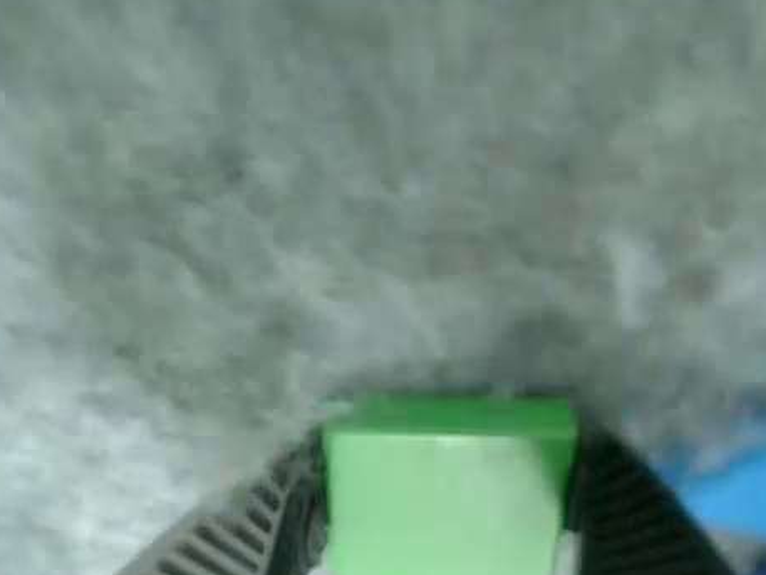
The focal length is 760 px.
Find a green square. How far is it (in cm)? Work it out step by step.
Location: (446, 485)
Opposite edges: (330, 497), (564, 501)
Size in pixels = √((564 − 330)² + (501 − 497)²) = 234 px
Real size ≈ 3.3 cm
Distance = focal length × real size ÷ size in pixels = 760 × 3.3 ÷ 234 = 10.7 cm
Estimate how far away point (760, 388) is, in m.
0.109
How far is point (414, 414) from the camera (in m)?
0.103
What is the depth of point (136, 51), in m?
0.077
